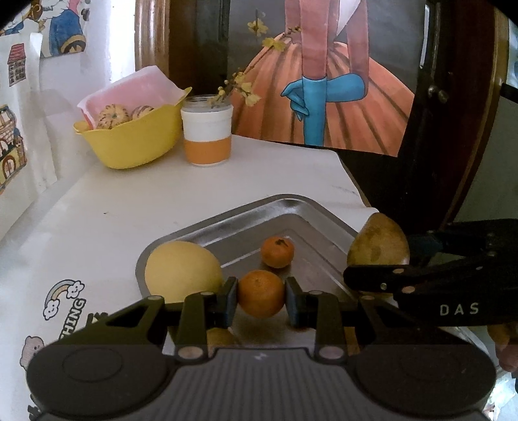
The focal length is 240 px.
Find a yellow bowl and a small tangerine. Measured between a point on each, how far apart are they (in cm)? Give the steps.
Yellow bowl: pixel (129, 142), depth: about 30.1 cm
Small tangerine: pixel (277, 252), depth: about 20.3 cm
Offset in the image plane: about 25.3 cm
Depth offset = 30.1 - 20.3 = 9.8 cm
Total distance = sqrt(offset in the image plane^2 + depth offset^2) = sqrt(25.3^2 + 9.8^2) = 27.1 cm
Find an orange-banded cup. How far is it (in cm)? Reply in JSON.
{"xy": [207, 136], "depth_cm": 33.9}
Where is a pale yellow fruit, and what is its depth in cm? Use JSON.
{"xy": [182, 270], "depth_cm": 15.3}
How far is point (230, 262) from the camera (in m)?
0.220
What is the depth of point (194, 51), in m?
0.523
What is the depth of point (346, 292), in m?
0.194
